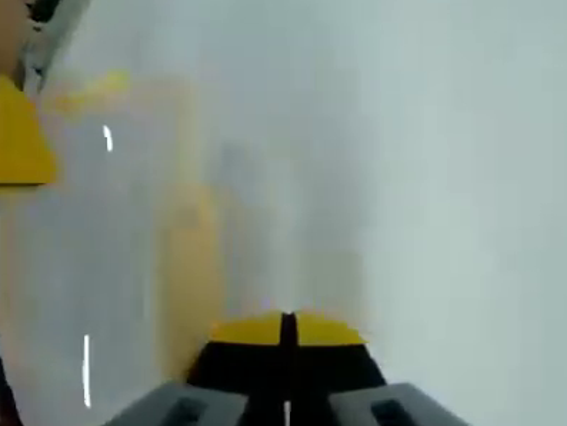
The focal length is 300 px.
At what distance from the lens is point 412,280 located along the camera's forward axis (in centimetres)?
12.7

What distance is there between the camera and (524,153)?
0.389 ft

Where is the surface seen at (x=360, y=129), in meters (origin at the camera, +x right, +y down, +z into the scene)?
(0.040, -0.043, 0.148)

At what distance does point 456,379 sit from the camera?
0.363 feet

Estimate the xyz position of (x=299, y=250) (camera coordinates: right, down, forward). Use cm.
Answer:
(0.8, 1.8, 14.6)

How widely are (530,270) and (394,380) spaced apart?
3.32 inches

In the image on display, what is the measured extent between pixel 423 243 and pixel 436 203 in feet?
0.066

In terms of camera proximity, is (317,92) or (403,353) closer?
(403,353)

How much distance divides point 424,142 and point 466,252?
2.30 inches

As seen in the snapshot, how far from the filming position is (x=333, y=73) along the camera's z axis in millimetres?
159

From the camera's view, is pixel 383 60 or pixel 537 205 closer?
pixel 537 205

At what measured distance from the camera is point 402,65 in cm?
14.8

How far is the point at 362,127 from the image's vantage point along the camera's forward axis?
0.148 m

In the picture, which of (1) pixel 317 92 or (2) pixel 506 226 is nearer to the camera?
(2) pixel 506 226

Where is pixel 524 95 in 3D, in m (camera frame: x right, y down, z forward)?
(0.140, -0.063, 0.122)

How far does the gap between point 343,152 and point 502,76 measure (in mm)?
110

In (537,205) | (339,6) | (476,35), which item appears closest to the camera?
(537,205)

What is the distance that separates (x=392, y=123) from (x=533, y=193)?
3.39 inches

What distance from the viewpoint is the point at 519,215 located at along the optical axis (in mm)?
115

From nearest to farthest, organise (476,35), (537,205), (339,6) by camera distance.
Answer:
1. (537,205)
2. (476,35)
3. (339,6)

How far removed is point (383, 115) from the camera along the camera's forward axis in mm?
146

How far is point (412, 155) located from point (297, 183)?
6.0 cm

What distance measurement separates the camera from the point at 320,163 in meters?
0.151
